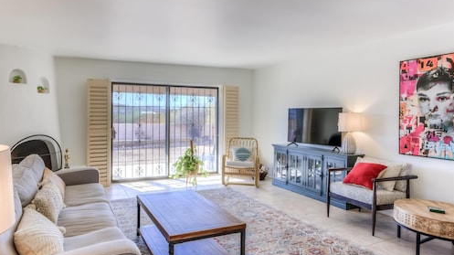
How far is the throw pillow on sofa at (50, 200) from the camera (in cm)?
236.1
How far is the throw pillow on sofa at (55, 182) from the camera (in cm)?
320.7
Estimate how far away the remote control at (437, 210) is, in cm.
289.6
